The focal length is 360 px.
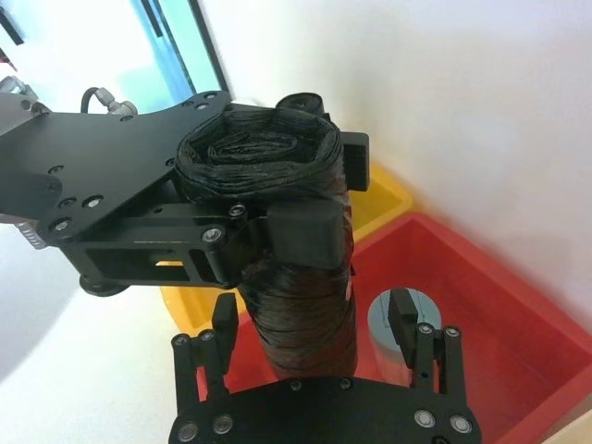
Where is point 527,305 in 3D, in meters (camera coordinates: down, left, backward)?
(0.060, -0.165, -0.259)

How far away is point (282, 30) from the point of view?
0.48 metres

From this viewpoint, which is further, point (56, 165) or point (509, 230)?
point (509, 230)

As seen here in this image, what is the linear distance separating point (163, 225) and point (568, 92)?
22.1cm

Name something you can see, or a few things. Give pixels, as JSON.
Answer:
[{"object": "bag", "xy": [301, 269]}]

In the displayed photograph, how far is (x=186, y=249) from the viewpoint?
0.307 ft

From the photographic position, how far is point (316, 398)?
0.10 meters

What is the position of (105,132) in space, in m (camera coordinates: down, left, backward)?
(-0.034, 0.073, -0.137)

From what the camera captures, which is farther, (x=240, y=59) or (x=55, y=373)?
(x=240, y=59)

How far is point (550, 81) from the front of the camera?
0.665 ft

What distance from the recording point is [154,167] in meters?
0.11

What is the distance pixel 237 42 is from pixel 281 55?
198 mm

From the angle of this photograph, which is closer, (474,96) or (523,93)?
(523,93)

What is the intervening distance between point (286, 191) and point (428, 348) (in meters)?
0.09

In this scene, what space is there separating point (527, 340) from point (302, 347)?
0.21 meters

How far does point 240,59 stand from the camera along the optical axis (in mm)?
701

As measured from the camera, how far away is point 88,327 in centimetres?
41.9

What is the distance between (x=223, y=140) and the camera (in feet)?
0.37
